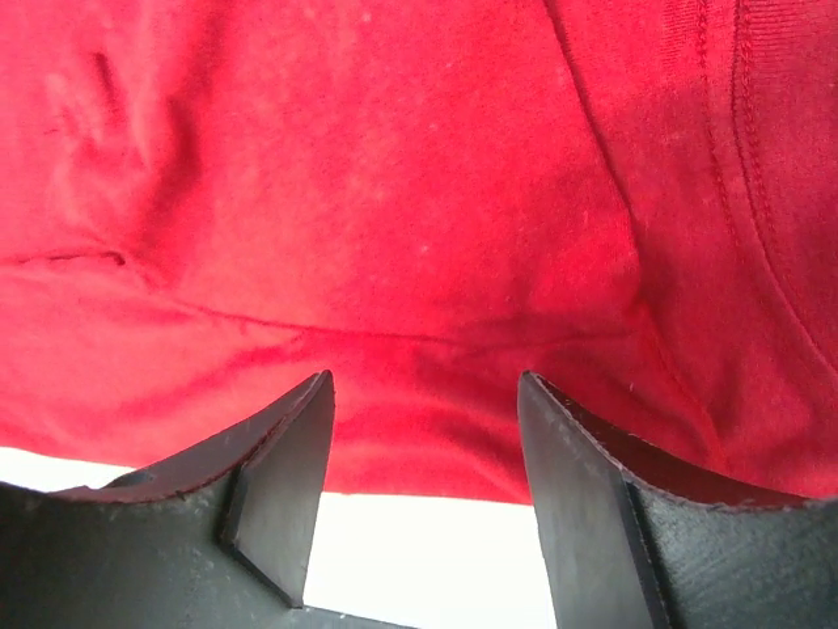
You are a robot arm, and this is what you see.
Question: tcp to the red cloth @ (423, 199) along the approach axis, how far
Answer: 0.047 m

